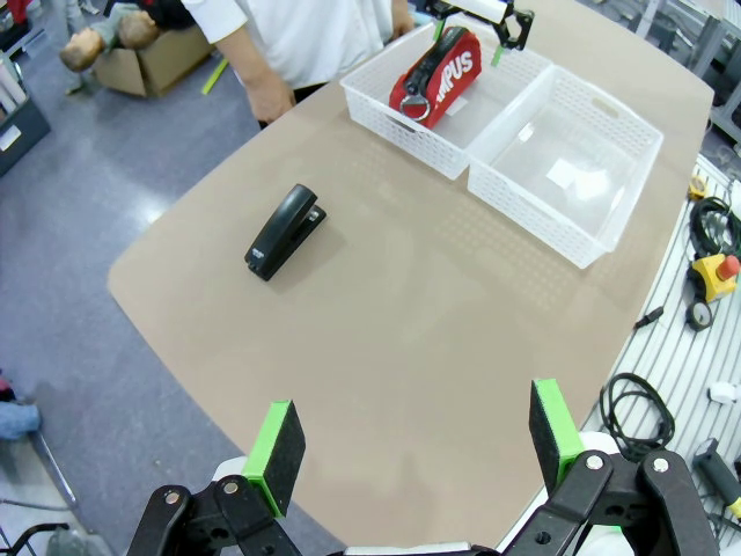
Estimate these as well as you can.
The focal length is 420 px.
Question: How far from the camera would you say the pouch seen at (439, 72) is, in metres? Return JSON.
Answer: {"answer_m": 0.541}

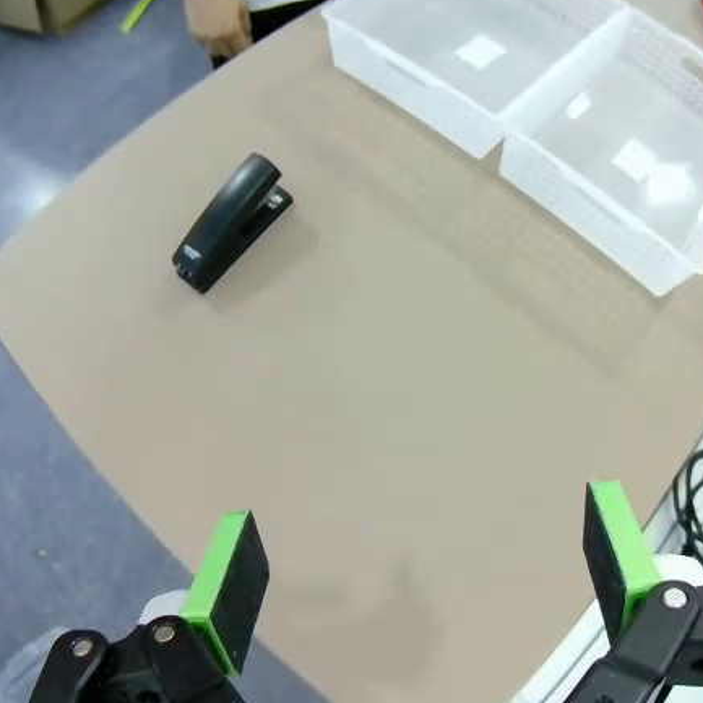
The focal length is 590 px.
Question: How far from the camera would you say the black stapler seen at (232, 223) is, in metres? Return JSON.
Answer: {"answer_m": 0.459}

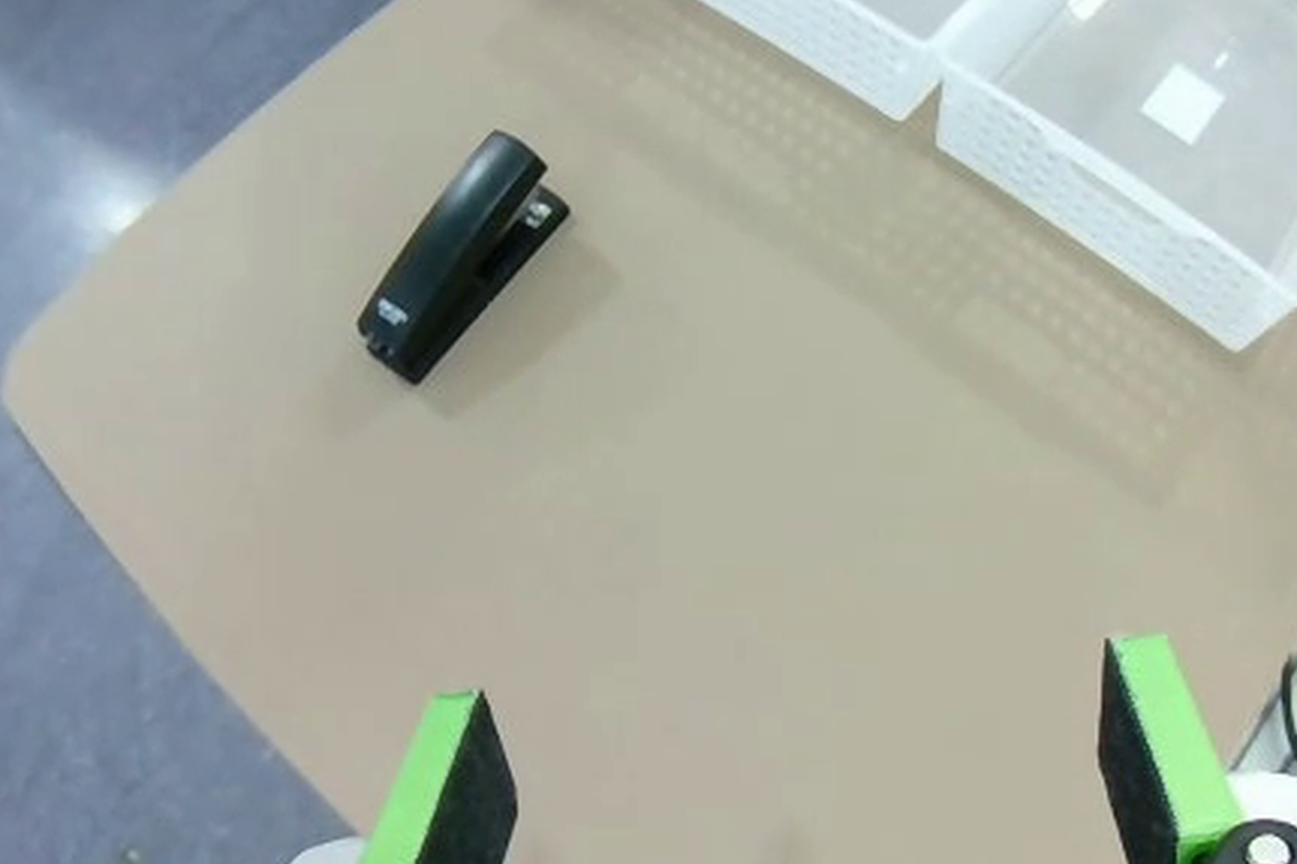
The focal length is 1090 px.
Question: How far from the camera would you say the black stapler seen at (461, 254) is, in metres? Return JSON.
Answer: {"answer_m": 0.483}

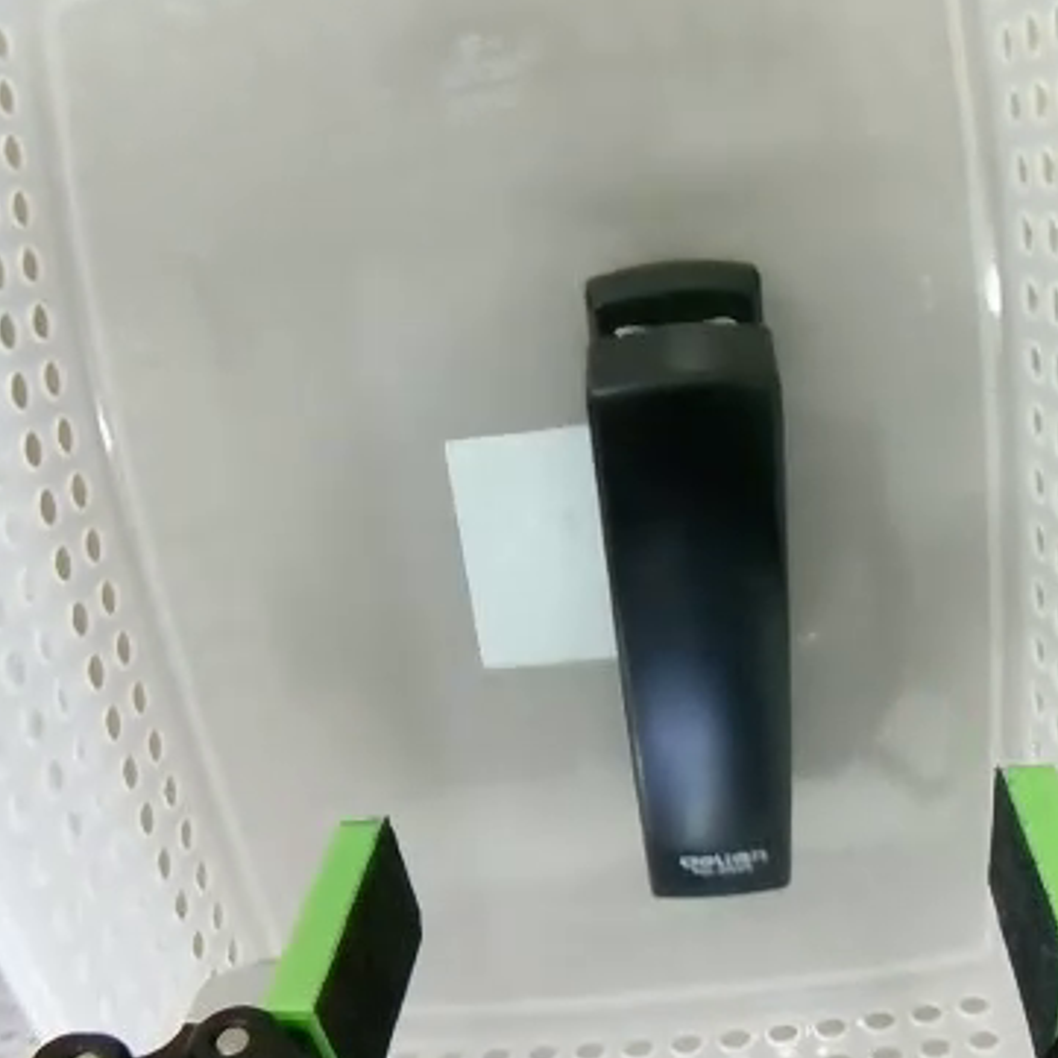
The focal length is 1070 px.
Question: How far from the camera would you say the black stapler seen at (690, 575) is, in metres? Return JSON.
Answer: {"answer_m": 0.166}

